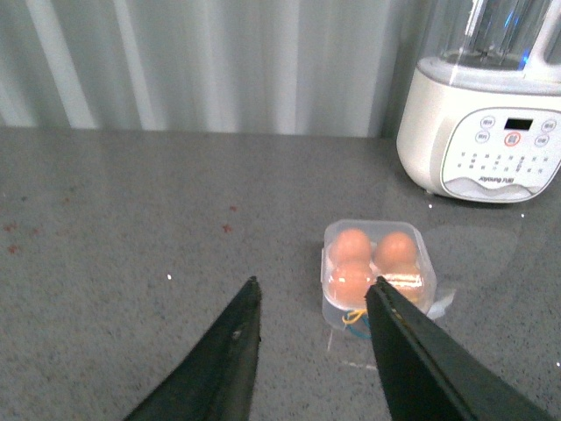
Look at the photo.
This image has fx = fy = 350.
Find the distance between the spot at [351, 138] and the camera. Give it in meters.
0.733
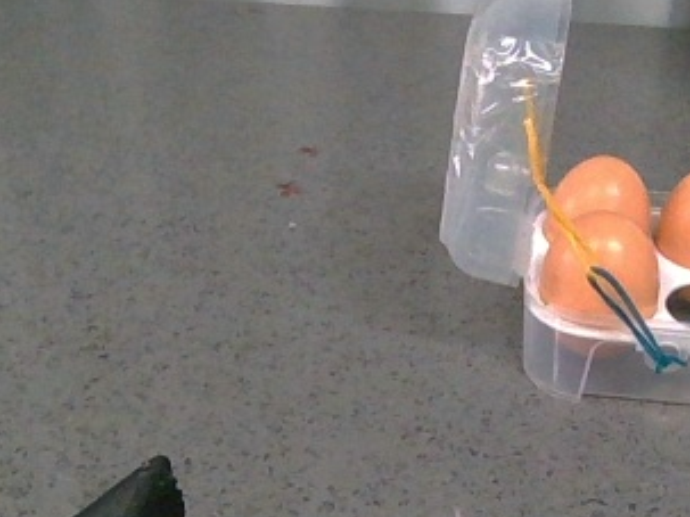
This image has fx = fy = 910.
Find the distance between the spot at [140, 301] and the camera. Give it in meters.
0.386
